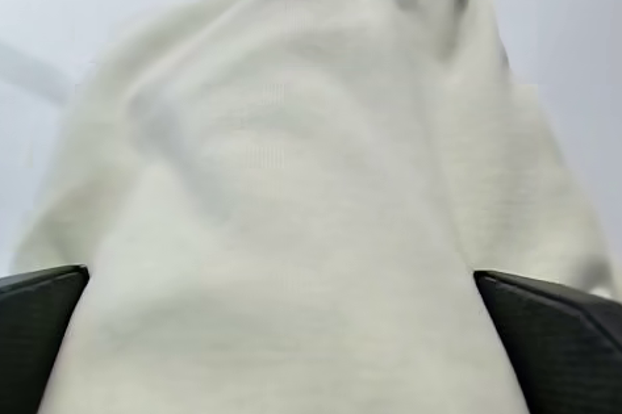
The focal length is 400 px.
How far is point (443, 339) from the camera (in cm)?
7.4
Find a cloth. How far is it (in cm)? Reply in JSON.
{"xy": [299, 245], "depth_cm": 7.9}
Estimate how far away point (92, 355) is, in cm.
7.7
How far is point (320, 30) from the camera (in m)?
0.119
